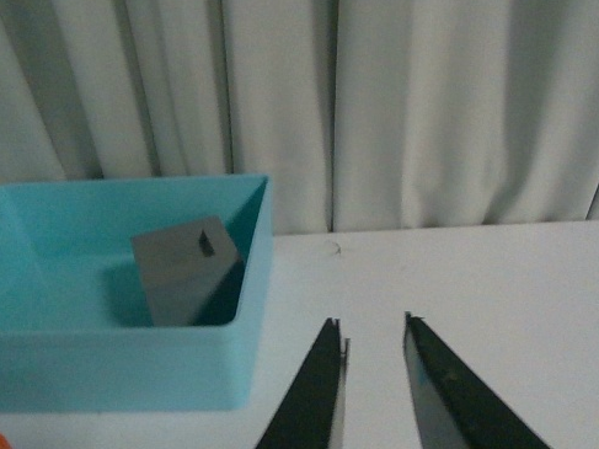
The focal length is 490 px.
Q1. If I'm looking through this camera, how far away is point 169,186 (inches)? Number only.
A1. 21.8

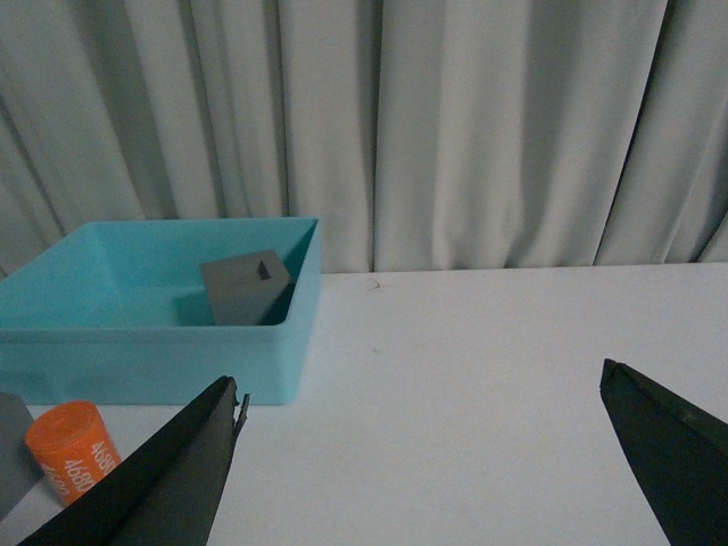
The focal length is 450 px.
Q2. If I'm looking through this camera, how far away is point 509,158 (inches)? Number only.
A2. 23.0

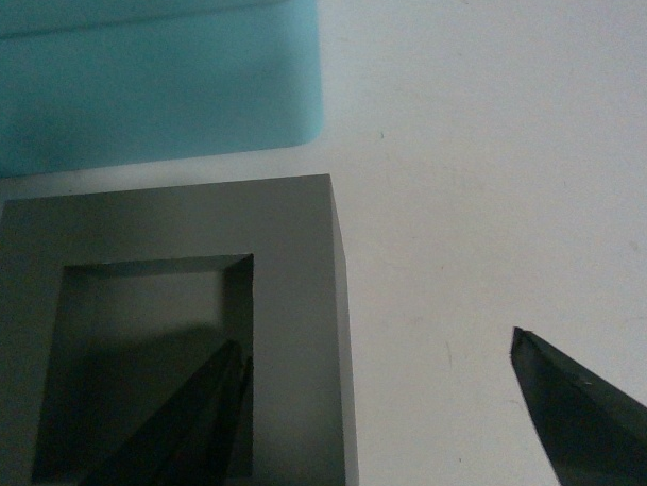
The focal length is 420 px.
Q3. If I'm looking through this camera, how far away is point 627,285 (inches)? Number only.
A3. 6.9

